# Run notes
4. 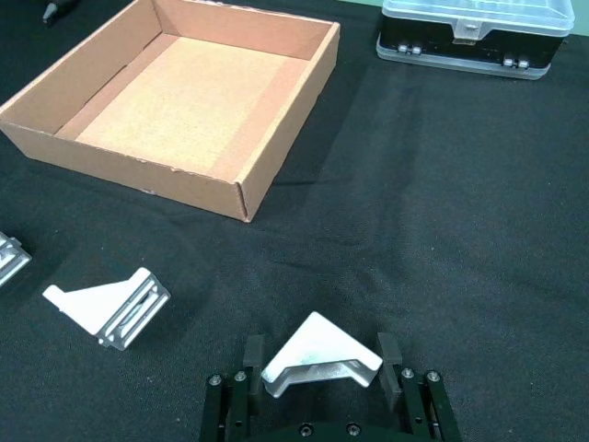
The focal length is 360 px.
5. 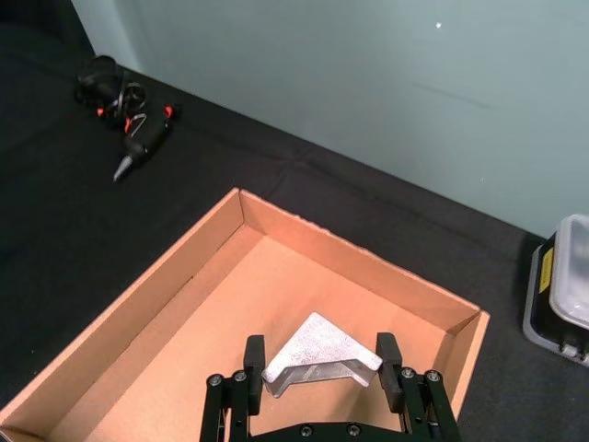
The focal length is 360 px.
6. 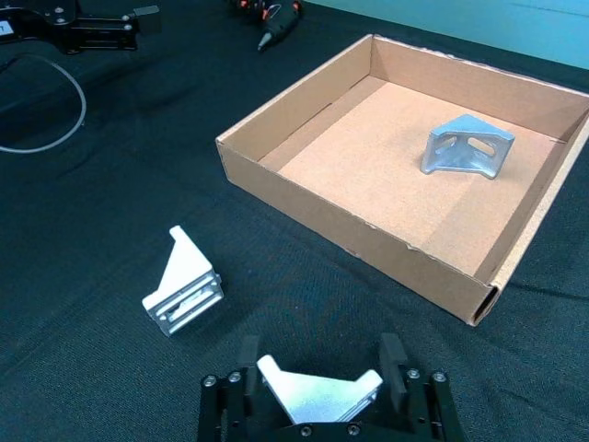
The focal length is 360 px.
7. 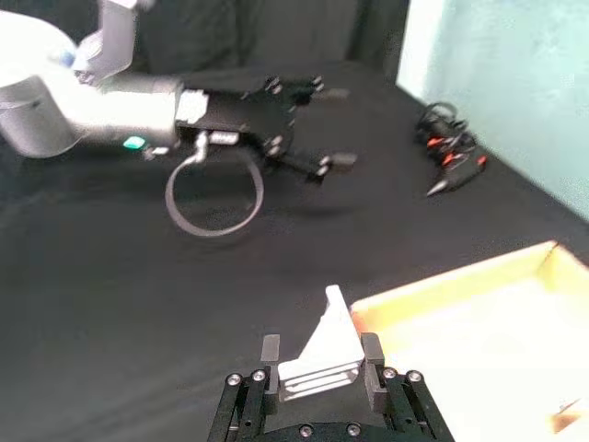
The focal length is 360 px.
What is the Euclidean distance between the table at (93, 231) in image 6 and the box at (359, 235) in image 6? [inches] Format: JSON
{"result_in": 7.5}
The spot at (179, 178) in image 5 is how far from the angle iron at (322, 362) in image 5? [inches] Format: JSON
{"result_in": 10.1}
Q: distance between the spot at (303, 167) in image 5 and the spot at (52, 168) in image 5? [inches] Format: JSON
{"result_in": 9.7}
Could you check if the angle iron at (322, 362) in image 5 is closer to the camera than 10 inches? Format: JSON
{"result": true}
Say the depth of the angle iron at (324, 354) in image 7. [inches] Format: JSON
{"result_in": 5.8}
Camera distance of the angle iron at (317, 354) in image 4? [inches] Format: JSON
{"result_in": 6.7}
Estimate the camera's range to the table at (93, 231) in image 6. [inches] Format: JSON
{"result_in": 10.3}
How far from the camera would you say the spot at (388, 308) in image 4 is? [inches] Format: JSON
{"result_in": 8.4}
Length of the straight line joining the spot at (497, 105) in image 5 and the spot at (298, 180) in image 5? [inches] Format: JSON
{"result_in": 14.0}
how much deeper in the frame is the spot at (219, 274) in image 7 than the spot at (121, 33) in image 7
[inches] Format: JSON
{"result_in": 3.8}
